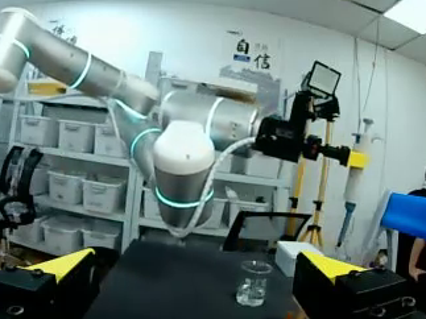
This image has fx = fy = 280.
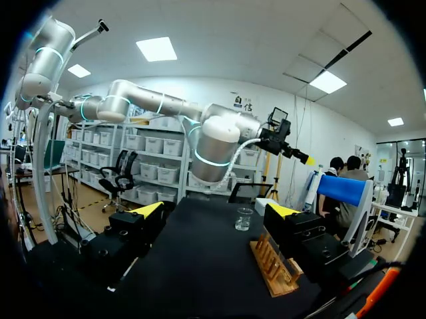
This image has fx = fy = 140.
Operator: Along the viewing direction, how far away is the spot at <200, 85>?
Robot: 8.4 ft
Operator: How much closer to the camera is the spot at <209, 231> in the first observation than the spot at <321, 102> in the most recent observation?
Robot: 1.6 ft
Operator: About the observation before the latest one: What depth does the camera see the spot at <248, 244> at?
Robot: 4.2 ft
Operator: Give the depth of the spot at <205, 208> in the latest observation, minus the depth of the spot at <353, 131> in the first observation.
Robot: -6.4 ft
